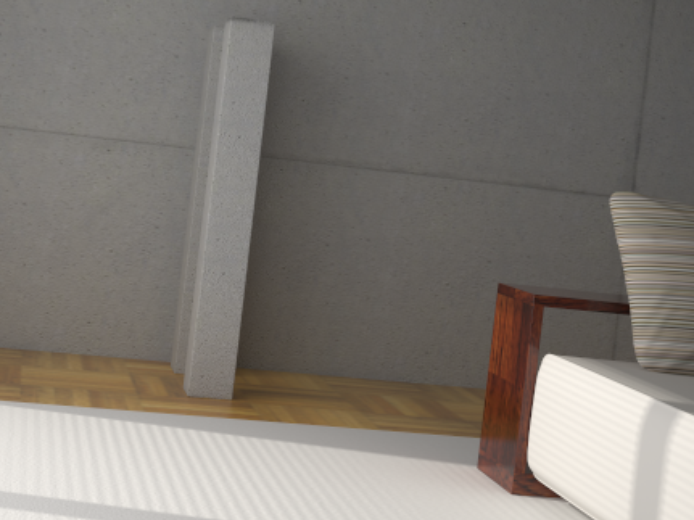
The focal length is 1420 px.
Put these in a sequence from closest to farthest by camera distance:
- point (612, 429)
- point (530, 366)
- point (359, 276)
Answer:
1. point (612, 429)
2. point (530, 366)
3. point (359, 276)

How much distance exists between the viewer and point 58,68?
699cm

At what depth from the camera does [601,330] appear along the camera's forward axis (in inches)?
305

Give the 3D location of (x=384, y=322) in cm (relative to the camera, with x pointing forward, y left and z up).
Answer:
(747, -19, -32)

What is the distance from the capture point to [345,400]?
673 cm

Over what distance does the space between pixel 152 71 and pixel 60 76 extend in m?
0.46

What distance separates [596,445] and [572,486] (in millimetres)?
236

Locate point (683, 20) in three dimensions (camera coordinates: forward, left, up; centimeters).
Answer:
(769, -182, 130)

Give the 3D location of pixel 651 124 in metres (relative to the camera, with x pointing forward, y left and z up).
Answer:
(7.70, -1.64, 0.73)

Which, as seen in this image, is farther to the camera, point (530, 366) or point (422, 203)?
point (422, 203)

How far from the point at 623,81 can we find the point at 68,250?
307 cm

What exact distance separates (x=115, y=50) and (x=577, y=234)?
263cm

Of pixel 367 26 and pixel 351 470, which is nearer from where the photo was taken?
pixel 351 470

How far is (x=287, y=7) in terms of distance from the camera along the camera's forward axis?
7210 mm

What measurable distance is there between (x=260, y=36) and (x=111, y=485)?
2.42 m

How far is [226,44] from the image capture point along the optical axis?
247 inches

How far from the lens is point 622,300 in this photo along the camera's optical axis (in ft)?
17.4

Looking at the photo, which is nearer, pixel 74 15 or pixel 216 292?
pixel 216 292

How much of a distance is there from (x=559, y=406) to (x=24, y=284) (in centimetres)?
321

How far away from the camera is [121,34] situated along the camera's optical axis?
23.1 feet

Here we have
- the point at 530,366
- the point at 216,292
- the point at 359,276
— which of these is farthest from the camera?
the point at 359,276

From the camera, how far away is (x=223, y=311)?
6.32 meters

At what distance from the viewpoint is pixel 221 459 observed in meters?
5.13
